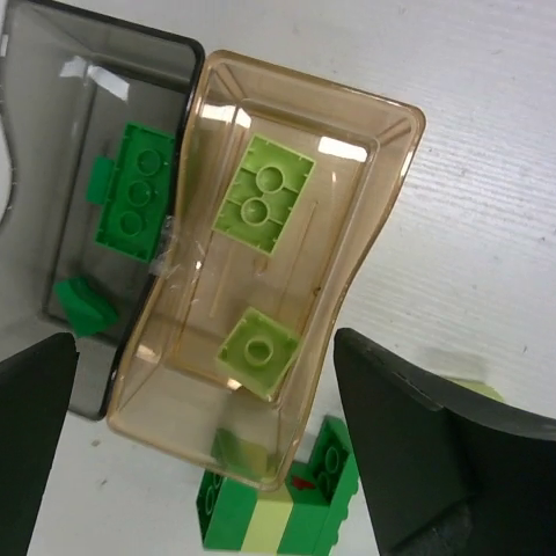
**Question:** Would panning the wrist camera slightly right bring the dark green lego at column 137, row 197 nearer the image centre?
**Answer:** no

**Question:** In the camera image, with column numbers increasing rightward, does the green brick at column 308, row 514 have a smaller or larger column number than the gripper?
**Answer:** larger

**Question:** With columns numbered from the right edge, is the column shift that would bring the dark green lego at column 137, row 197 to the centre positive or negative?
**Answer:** negative

